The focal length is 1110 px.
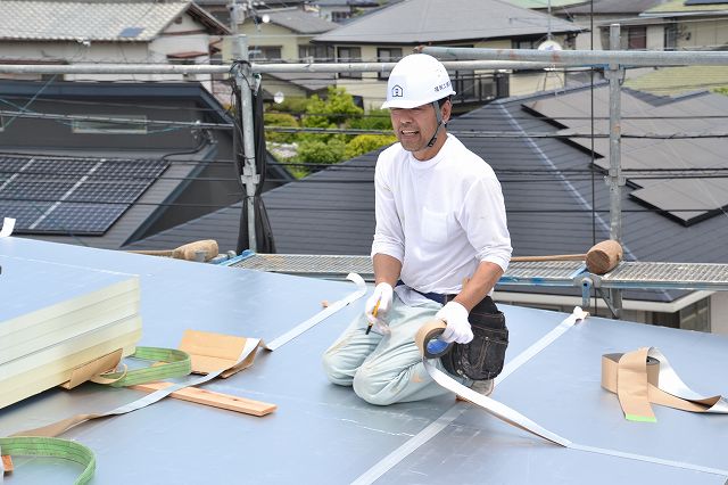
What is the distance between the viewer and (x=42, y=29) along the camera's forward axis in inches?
1073

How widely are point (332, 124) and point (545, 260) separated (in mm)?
23732

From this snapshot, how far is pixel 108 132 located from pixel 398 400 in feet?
52.0

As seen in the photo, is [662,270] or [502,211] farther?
[662,270]

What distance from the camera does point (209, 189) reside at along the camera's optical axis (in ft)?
56.1

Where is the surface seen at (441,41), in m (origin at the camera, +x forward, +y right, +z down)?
(28.50, 2.01, -5.17)

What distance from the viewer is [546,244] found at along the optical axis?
31.7 ft

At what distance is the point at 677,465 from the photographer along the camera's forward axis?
315 cm

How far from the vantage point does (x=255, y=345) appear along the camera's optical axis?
13.6 ft

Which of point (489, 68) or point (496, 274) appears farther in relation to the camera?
point (489, 68)

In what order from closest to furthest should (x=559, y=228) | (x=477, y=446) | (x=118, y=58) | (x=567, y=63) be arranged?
(x=477, y=446) → (x=567, y=63) → (x=559, y=228) → (x=118, y=58)

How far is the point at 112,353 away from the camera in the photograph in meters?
3.91

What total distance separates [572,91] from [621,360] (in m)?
10.4

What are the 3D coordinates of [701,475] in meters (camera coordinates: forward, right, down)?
(3.07, 0.94, 0.65)

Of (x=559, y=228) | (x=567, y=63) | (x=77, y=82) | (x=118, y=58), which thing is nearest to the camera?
(x=567, y=63)

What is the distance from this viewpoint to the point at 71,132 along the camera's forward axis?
18734mm

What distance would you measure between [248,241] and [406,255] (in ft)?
9.47

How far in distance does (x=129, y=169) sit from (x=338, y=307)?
42.2 ft

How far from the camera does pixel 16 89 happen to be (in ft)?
59.5

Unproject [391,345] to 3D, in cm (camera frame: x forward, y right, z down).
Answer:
(370, 9, 34)

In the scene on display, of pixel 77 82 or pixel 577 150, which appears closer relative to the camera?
pixel 577 150

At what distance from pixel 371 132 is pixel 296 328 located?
3251mm

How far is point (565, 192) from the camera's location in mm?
10367
